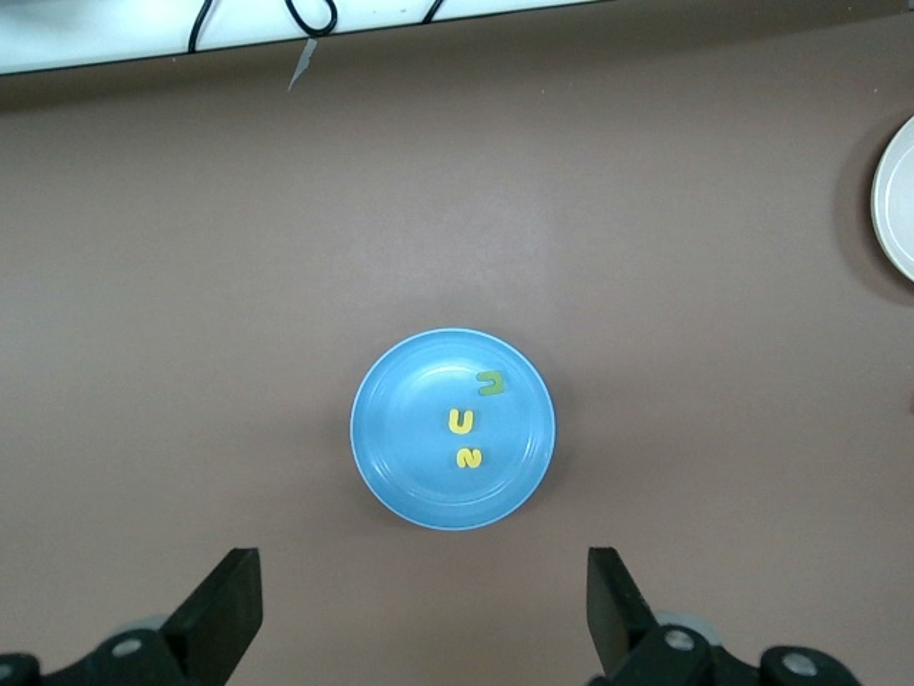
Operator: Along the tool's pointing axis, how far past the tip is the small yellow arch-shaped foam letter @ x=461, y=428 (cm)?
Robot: 38.3 centimetres.
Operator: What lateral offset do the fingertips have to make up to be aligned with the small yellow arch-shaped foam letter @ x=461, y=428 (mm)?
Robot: Right 10 millimetres.
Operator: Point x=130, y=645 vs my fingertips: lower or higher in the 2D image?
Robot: Lower.
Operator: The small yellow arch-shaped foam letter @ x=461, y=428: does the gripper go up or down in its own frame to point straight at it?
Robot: Down.
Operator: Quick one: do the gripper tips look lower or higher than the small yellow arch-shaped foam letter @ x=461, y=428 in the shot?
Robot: Lower.
